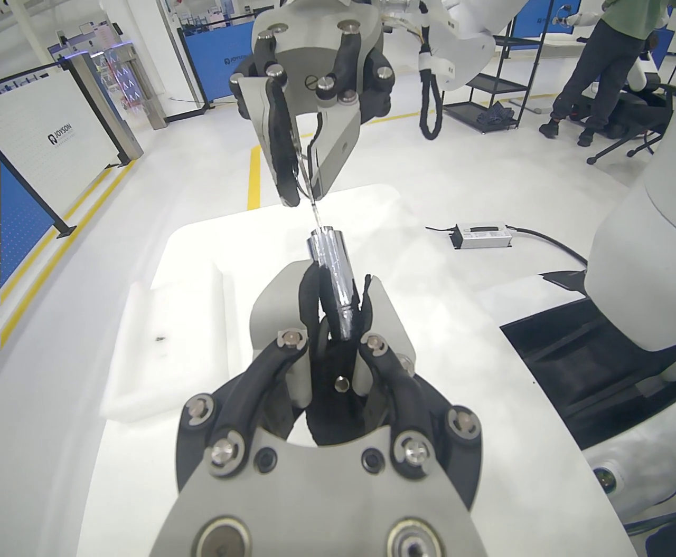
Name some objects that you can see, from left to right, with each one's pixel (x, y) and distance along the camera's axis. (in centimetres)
- white foam tray: [170, 346]; 40.7 cm
- blue barrier panel: [215, 54]; 373.4 cm
- black shelf cart: [467, 112]; 254.6 cm
- silver power adapter: [490, 234]; 127.5 cm

